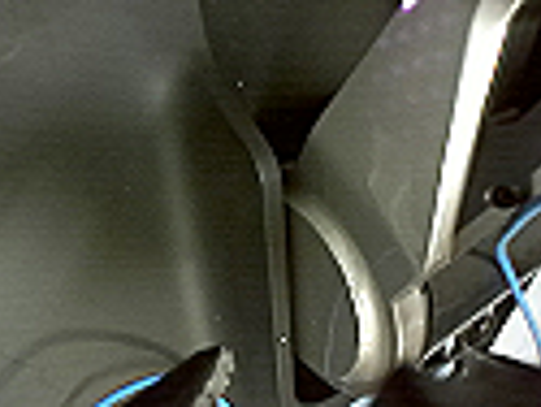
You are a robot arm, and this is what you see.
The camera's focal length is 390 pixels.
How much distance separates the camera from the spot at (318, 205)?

Relative to the camera, the spot at (318, 205) sits at a depth of 17.2cm.

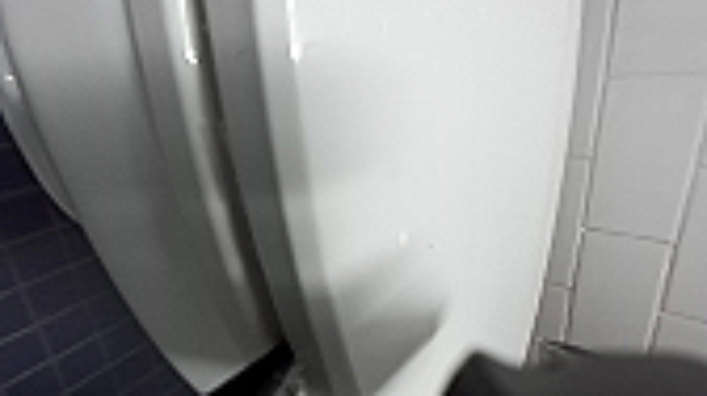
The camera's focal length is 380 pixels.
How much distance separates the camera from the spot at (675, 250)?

Relative to the camera, the spot at (675, 250) sits at a depth of 38.5cm.

